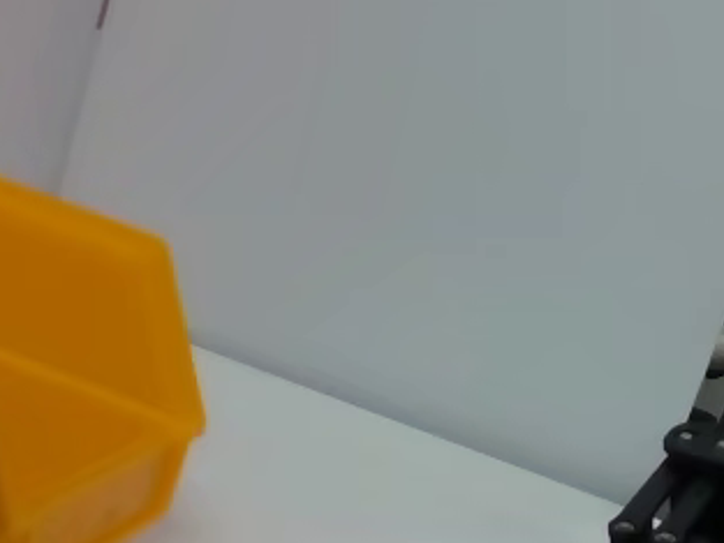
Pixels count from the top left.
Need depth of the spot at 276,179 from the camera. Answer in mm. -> About 827 mm.
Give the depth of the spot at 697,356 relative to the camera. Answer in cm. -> Somewhere near 78.3 cm.
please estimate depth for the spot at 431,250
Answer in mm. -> Approximately 809 mm.
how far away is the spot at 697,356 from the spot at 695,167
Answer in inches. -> Looks like 4.2 in.
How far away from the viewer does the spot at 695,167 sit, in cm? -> The camera is 77.1 cm from the spot at 695,167.
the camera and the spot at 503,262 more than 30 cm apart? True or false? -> True
